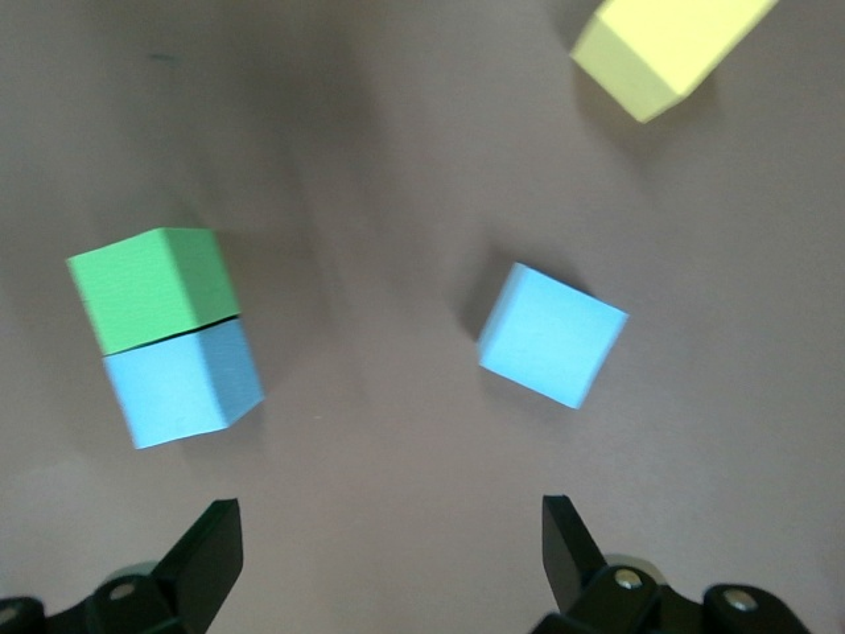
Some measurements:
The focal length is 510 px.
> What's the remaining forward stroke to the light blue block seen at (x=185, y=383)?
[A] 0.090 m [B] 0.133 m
[B] 0.133 m
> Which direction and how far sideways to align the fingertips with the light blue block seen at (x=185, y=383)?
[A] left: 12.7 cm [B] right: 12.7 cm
[A] left: 12.7 cm
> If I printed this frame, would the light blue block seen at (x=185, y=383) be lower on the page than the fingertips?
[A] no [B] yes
[A] no
